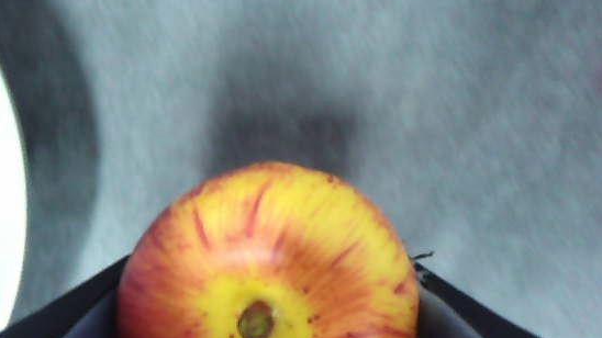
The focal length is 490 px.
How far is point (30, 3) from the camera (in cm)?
16.1
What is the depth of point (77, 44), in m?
0.161
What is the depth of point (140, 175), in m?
0.164
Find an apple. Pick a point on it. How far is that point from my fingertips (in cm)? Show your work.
Where the fingertips would meet: pixel (269, 269), depth ≈ 13.4 cm
Apple: pixel (269, 285), depth ≈ 9.5 cm
Ahead = object depth - fingertip depth = 9.5 - 13.4 = -3.9 cm
Right of the fingertips ≈ 0.0 cm
Down from the fingertips ≈ -0.4 cm
Distance = √(ahead² + right² + down²) = √((-3.9)² + 0.0² + (-0.4)²) = 3.9 cm
